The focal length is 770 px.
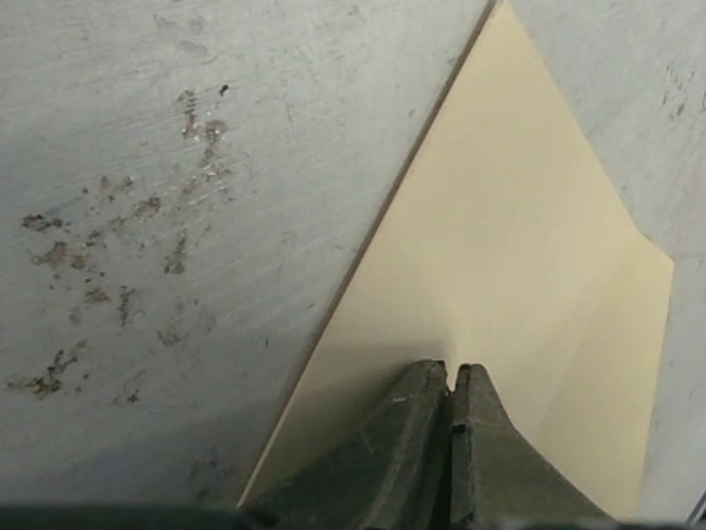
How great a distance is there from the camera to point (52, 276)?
0.089 m

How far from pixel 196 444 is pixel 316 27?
60mm

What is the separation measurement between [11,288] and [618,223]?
0.513 feet

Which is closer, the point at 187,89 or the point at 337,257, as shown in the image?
the point at 187,89

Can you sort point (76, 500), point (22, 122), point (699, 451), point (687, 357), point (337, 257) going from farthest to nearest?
point (699, 451), point (687, 357), point (337, 257), point (76, 500), point (22, 122)

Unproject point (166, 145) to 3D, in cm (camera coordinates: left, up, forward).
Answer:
(2.1, 1.4, 9.3)

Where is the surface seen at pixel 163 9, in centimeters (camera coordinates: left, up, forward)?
(2.0, 2.7, 8.7)

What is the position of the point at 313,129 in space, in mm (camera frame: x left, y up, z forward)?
(5, 19, 109)

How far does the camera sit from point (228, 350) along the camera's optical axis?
112mm

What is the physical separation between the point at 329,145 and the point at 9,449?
55mm

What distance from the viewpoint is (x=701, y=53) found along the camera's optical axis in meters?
0.205

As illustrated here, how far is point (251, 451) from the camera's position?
12.3cm

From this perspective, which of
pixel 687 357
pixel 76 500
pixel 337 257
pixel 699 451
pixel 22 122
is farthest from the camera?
pixel 699 451

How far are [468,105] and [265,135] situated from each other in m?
0.043

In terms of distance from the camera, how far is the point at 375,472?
89 millimetres

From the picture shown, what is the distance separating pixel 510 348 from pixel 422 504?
0.263ft

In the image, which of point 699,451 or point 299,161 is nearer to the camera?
point 299,161

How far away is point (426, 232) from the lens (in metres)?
0.135

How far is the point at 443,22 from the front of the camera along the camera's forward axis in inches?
4.74

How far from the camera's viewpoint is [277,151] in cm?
10.5

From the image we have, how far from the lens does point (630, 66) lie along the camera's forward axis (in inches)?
6.86

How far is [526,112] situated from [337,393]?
64mm

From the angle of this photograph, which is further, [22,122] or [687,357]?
[687,357]
